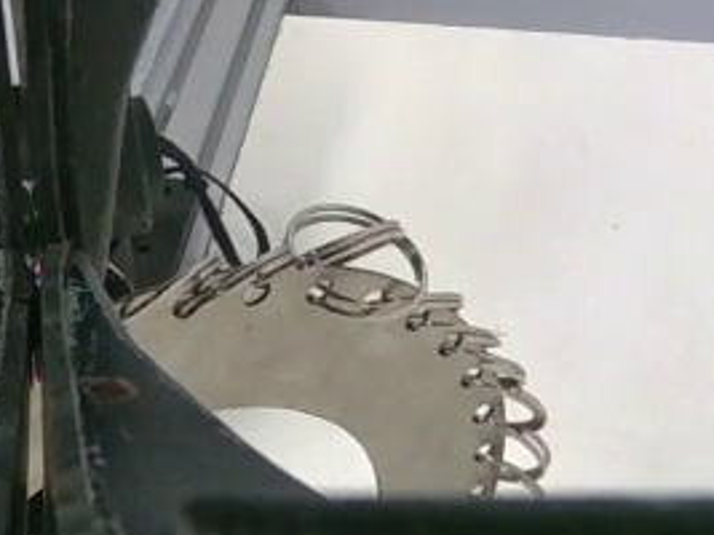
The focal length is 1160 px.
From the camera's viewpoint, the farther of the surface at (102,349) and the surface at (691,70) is the surface at (691,70).
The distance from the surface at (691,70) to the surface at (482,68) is 4 in.
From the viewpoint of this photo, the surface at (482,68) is 25 in away.
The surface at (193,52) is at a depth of 25 in.
